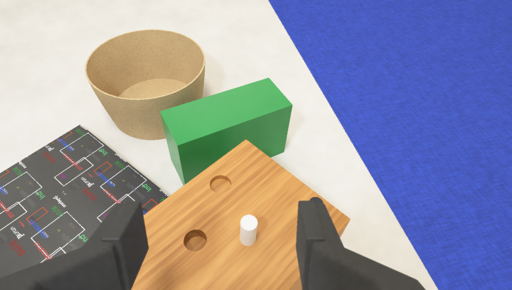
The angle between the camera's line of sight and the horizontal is 50 degrees.
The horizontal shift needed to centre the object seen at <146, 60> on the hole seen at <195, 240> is 0.221 meters.
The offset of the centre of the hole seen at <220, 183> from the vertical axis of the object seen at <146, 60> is 0.185 meters.
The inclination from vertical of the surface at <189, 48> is 6 degrees.
